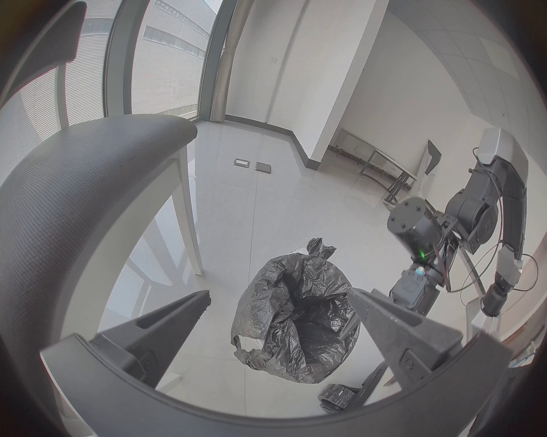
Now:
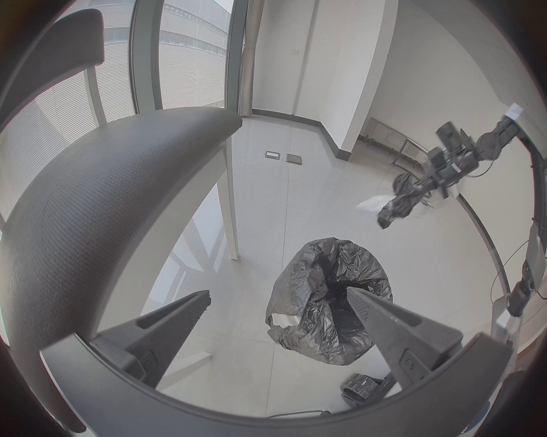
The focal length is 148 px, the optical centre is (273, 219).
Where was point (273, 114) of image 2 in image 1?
[245, 121]
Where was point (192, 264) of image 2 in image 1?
[154, 280]
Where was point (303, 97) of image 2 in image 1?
[277, 106]
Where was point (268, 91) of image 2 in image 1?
[243, 98]
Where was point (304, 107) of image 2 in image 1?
[278, 116]
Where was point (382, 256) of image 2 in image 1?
[350, 263]
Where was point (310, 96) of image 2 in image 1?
[283, 105]
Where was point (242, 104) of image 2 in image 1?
[215, 109]
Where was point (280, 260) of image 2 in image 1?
[247, 273]
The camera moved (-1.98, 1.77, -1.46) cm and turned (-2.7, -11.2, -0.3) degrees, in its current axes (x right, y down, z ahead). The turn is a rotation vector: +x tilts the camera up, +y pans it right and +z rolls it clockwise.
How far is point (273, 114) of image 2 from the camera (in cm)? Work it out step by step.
In image 1: (245, 121)
Lens distortion: too large to triangulate
Depth by eye ≈ 201.0 cm
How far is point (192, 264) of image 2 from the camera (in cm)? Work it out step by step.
In image 1: (154, 280)
Lens distortion: too large to triangulate
Depth by eye ≈ 48.2 cm
